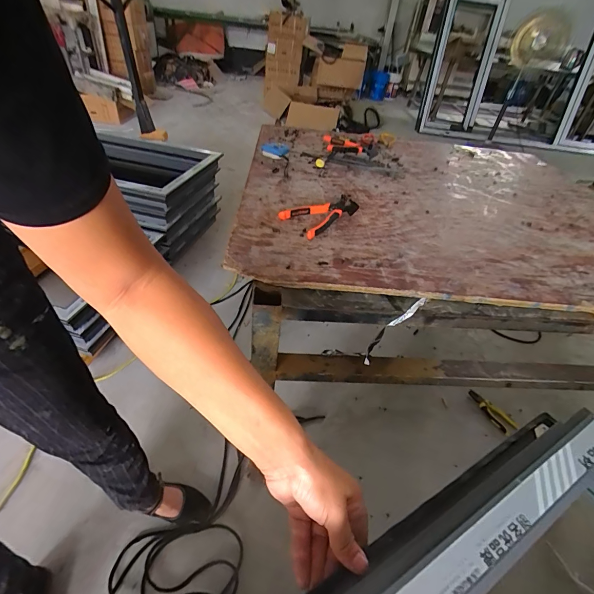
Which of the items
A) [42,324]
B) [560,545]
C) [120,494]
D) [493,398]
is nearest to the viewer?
[42,324]

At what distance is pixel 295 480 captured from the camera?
0.30 meters

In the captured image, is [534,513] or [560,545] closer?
[534,513]

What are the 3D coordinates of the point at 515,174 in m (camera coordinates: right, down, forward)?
(0.689, -0.386, 1.071)

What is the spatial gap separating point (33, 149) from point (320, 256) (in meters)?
0.47

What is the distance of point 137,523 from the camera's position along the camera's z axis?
912 millimetres

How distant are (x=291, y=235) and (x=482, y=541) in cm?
53.4

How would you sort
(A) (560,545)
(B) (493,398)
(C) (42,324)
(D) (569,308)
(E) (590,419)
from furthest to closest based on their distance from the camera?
(B) (493,398) > (A) (560,545) > (D) (569,308) > (C) (42,324) > (E) (590,419)

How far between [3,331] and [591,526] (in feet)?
4.48

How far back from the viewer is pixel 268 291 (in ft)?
1.89

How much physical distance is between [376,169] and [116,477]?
1018mm

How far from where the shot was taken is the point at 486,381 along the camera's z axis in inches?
27.06

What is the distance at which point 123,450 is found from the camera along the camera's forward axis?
741mm

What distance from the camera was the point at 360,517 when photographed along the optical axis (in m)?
0.33

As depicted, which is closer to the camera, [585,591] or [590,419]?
[590,419]

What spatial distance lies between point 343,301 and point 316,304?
0.05 meters

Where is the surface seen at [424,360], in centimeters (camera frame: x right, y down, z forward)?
(26.6, 13.1, 70.5)

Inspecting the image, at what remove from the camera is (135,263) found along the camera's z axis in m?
0.29

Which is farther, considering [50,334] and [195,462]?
[195,462]

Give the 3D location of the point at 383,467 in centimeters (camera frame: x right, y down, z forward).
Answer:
(28.2, 55.1, 110.1)

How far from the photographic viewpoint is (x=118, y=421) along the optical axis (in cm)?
73.4

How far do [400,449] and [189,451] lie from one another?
68.7 centimetres

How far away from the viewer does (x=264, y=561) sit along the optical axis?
85.9 cm
